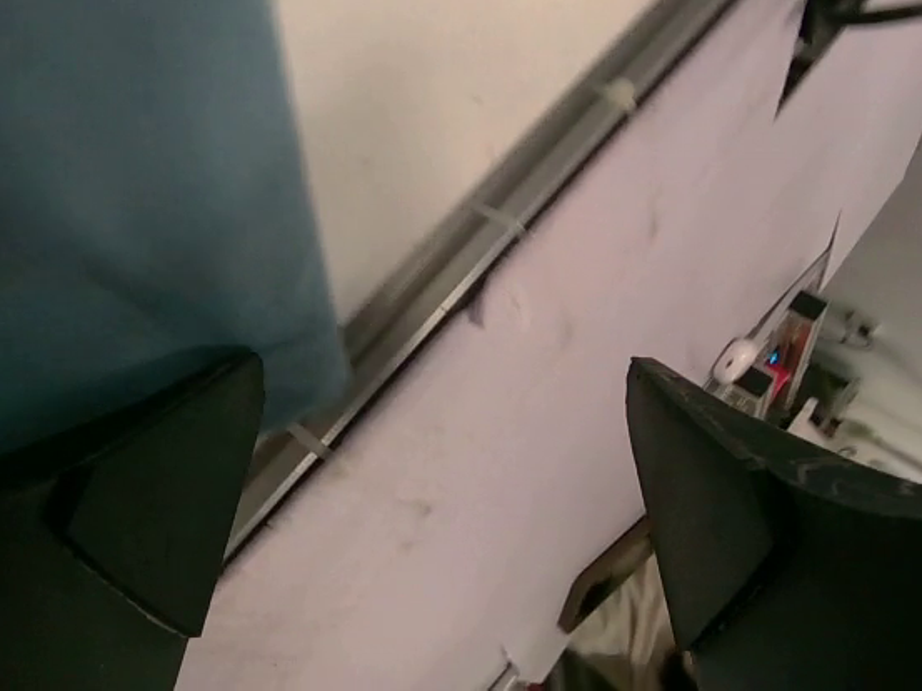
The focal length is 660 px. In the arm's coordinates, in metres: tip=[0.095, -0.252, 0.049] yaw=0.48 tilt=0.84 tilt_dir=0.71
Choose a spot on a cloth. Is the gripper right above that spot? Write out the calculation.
Cloth: pixel (130, 232)
Where the gripper would land: (335, 295)
Error right in the image ≈ -0.040 m
Error up in the image ≈ 0.041 m
Image right, in the arm's axes = (cos(yaw), sin(yaw)) = (cos(0.48), sin(0.48)) = (0.887, 0.462)
Image up, in the arm's axes = (-sin(yaw), cos(yaw)) = (-0.462, 0.887)
Move = error right × image right + error up × image up = -0.040 × (0.887, 0.462) + 0.041 × (-0.462, 0.887) = (-0.054, 0.018) m
New position = tip + move = (0.095, -0.252) + (-0.054, 0.018) = (0.041, -0.234) m
Length of the move = √((-0.054)² + 0.018²) = 0.057 m
Lined up (within 0.02 m)? 0.057 ≥ 0.02, so no
